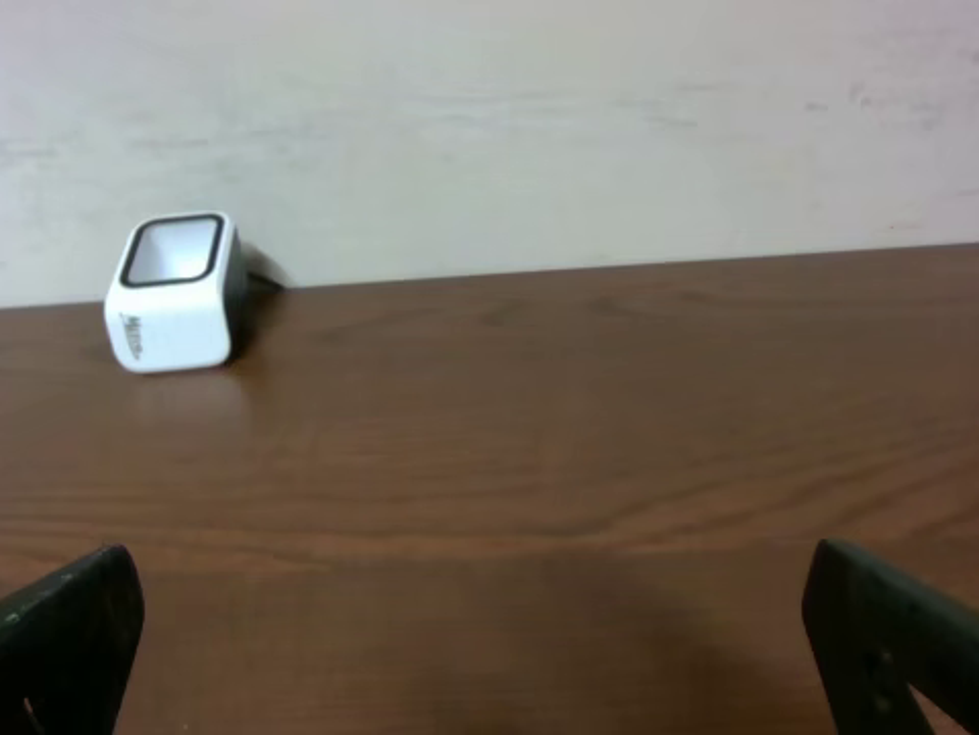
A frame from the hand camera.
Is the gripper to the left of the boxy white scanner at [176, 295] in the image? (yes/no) No.
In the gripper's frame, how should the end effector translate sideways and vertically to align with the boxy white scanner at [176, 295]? 21.2 cm left; 8.3 cm down.
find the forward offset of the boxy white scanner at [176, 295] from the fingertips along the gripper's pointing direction 38.6 cm.
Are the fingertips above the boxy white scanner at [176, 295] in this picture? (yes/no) No.
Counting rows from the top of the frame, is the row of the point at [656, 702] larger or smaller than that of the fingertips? Larger.
